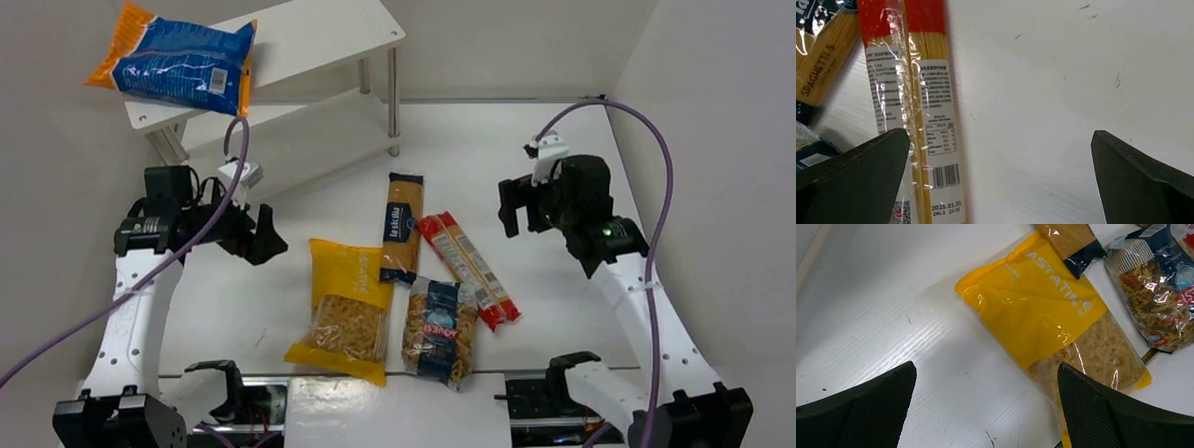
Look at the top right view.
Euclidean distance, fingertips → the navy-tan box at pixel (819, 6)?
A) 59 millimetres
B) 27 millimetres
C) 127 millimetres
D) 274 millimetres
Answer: D)
